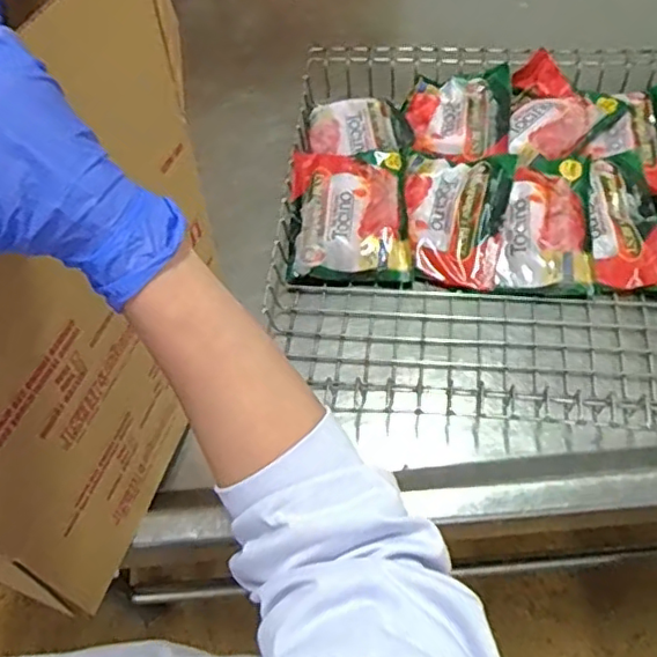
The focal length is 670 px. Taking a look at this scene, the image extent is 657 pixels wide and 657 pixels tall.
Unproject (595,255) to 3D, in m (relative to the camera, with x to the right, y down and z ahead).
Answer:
(0.252, -0.069, 0.629)

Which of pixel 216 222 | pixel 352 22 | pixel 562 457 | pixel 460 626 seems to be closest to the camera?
pixel 460 626

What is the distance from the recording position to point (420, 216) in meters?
0.662

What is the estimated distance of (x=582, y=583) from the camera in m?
1.229

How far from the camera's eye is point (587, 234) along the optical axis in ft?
2.041

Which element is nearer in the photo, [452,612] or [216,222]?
[452,612]

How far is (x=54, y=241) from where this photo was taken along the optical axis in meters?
0.287

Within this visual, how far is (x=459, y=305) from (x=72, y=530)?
1.271ft

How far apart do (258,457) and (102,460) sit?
0.678 ft

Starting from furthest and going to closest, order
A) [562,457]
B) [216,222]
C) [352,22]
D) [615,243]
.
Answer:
1. [352,22]
2. [216,222]
3. [615,243]
4. [562,457]

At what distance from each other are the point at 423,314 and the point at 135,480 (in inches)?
11.85

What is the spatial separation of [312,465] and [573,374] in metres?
0.367

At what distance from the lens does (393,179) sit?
665mm

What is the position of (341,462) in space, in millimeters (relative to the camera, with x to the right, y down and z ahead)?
(6, 63, 312)

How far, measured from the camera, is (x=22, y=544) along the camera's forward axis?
402 mm

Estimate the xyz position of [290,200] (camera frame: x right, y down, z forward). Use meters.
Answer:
(-0.038, -0.129, 0.674)

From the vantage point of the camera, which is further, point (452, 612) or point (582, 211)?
point (582, 211)

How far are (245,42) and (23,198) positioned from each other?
2.287 ft

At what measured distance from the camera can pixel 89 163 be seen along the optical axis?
29.0 centimetres

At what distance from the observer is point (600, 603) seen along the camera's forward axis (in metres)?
1.208

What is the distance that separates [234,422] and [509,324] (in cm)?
38.5

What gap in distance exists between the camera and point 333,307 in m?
0.655

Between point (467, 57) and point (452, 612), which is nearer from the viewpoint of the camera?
point (452, 612)
